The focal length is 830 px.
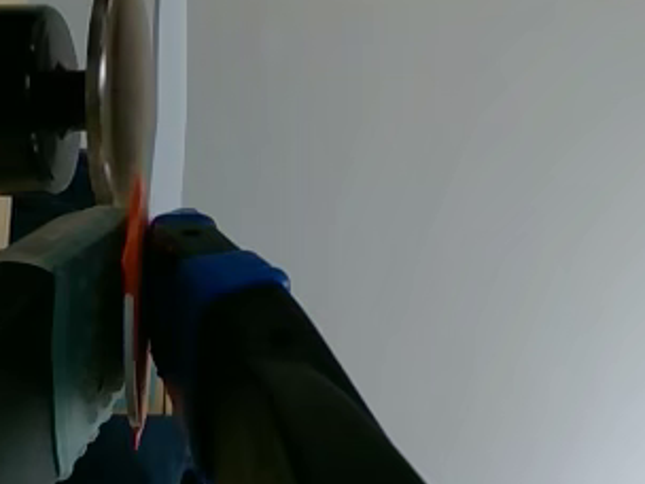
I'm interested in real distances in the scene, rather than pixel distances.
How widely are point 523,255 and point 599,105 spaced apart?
226 mm

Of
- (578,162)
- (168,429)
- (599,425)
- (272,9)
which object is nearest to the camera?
(168,429)

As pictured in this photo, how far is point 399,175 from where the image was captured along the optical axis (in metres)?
1.111

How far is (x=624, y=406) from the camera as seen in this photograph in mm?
1328

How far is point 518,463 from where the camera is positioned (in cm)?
136.1

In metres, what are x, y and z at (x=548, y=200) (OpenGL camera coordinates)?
(0.297, 0.056, -1.147)

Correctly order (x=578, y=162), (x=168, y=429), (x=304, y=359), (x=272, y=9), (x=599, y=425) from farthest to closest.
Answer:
(x=599, y=425), (x=578, y=162), (x=272, y=9), (x=168, y=429), (x=304, y=359)

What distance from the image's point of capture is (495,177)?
3.685 ft

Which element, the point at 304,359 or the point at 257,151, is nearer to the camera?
the point at 304,359

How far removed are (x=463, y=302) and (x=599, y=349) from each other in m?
0.223

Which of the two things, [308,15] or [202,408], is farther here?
[308,15]

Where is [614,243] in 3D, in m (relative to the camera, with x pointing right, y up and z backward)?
(0.393, 0.000, -1.187)

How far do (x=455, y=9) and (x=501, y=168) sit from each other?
223 millimetres

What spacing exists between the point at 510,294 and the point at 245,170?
418mm

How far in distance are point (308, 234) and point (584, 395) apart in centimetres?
50.6

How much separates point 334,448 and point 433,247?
3.617 ft

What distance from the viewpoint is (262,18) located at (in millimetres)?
991

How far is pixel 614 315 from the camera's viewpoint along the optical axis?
4.082 feet

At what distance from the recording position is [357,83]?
41.07 inches

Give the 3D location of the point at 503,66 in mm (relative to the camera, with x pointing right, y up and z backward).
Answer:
(221, 217, -1054)

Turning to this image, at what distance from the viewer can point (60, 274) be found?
0.097 metres

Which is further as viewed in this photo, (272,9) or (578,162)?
(578,162)

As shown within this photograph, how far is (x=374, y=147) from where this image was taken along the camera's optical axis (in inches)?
42.86
